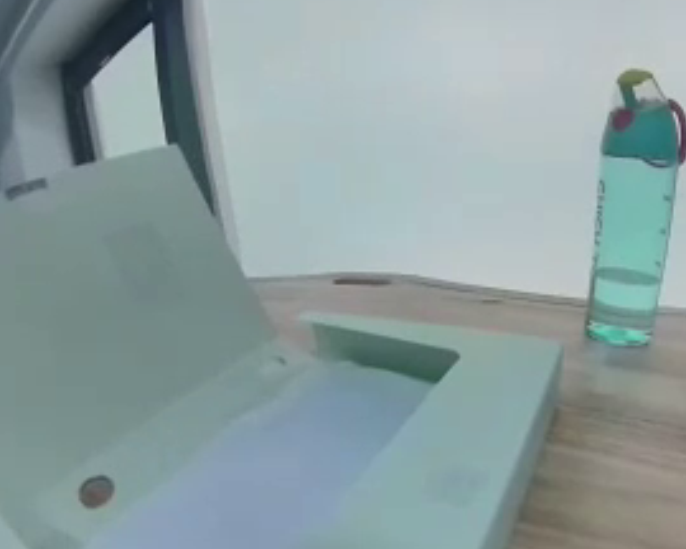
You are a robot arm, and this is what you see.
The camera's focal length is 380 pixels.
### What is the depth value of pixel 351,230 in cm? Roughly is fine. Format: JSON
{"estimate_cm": 113}

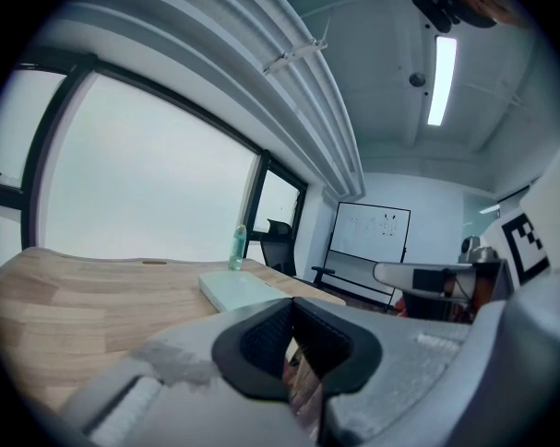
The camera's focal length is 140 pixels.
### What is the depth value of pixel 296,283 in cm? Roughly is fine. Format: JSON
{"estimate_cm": 77}

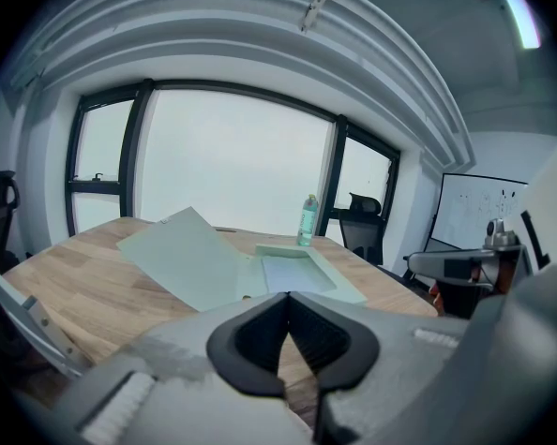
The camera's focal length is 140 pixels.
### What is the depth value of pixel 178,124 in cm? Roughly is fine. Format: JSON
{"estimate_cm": 81}

